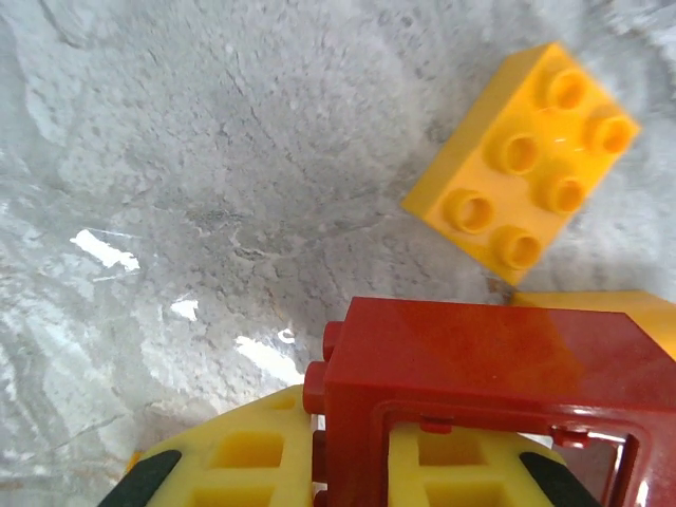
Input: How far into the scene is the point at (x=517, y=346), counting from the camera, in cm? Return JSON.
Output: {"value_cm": 7.2}
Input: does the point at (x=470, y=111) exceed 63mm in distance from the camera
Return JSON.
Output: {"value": true}
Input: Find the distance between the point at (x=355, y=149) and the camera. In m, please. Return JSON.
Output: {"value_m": 0.107}
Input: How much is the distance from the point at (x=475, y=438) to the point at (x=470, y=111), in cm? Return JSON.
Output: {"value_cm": 7.9}
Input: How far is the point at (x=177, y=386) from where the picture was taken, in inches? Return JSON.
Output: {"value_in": 4.7}
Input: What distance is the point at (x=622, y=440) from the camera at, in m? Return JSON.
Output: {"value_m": 0.061}
